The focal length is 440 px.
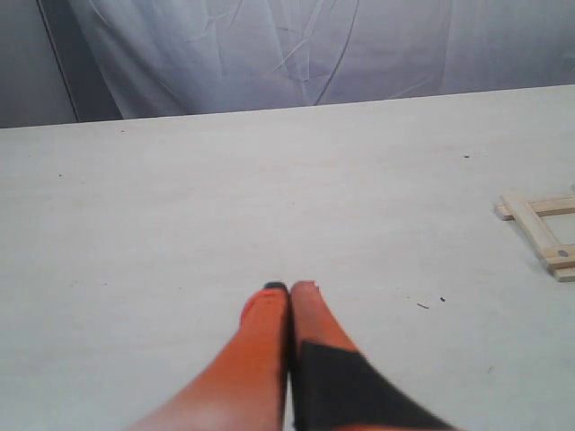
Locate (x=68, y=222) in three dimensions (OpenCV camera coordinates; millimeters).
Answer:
(-230, 28, 473)

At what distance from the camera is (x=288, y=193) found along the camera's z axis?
499 mm

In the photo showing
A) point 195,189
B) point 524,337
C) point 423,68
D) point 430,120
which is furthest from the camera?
point 423,68

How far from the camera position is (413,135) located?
599 millimetres

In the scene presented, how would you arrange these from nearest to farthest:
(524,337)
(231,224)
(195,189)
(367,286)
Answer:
(524,337) < (367,286) < (231,224) < (195,189)

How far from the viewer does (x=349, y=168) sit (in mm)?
537

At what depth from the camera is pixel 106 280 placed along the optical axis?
39.6 cm

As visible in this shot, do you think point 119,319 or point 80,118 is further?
point 80,118

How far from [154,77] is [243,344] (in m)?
0.90

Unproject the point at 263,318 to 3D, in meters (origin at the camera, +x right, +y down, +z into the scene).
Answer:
(-0.005, 0.026, 0.094)

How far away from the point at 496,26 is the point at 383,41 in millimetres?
207

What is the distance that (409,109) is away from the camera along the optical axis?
2.184ft

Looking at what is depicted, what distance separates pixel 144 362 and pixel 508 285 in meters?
0.29

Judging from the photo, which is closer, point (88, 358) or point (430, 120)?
point (88, 358)

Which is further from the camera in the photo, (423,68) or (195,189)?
(423,68)

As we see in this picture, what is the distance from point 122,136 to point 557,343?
56.9 centimetres

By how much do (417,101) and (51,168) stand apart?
1.737 ft

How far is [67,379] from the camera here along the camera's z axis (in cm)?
31.3

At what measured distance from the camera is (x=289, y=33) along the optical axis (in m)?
0.84

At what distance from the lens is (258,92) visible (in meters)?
0.90

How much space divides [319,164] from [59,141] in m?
0.38

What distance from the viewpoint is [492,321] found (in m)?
0.34

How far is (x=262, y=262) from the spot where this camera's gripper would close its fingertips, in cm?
28.7

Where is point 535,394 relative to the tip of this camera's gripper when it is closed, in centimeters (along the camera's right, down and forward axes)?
(15.8, 9.6, 16.6)

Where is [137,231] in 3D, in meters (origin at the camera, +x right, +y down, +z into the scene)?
(-0.152, 0.036, 0.453)

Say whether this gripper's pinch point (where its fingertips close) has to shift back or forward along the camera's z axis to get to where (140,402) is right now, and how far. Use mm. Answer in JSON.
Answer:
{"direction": "forward", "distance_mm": 176}

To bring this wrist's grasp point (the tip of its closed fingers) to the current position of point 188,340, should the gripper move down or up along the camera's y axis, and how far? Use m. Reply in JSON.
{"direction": "down", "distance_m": 0.078}
